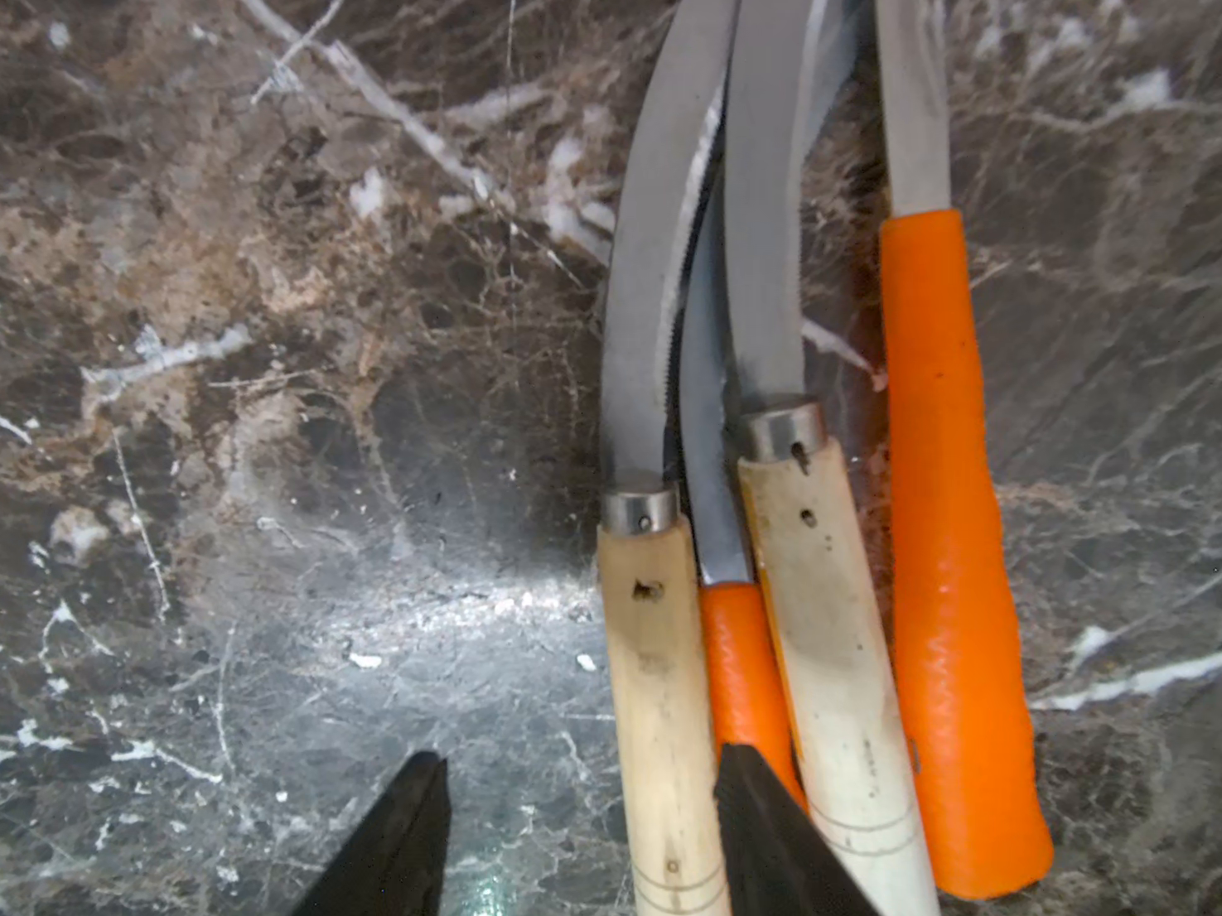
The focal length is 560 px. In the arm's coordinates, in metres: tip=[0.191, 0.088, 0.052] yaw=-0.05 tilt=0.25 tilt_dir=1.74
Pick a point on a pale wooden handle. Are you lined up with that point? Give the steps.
Pale wooden handle: pixel (644, 565)
Going straight down, the gripper lands at: (598, 634)
Offset right in the picture ≈ 0.011 m
Offset up in the picture ≈ 0.026 m
Picture right, in the arm's axes = (cos(yaw), sin(yaw)) = (cos(-0.05), sin(-0.05)) = (0.999, -0.050)
Picture up, in the arm's axes = (-sin(yaw), cos(yaw)) = (0.050, 0.999)
Move = offset right × picture right + offset up × picture up = 0.011 × (0.999, -0.050) + 0.026 × (0.050, 0.999) = (0.012, 0.025) m
Goal = tip + move = (0.191, 0.088) + (0.012, 0.025) = (0.203, 0.113) m
Distance to move = √(0.012² + 0.025²) = 0.028 m
Lined up (within 0.02 m)? 0.028 ≥ 0.02, so no
